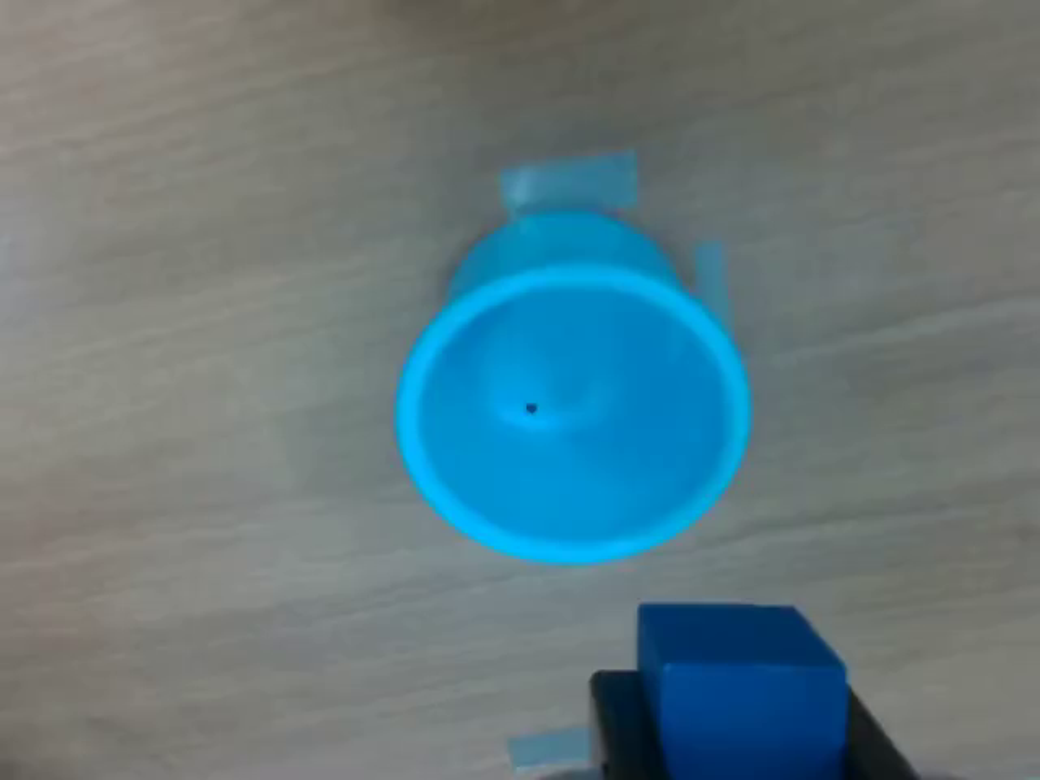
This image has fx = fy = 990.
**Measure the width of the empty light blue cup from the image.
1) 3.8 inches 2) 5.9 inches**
1

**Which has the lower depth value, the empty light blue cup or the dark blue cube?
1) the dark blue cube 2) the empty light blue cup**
1

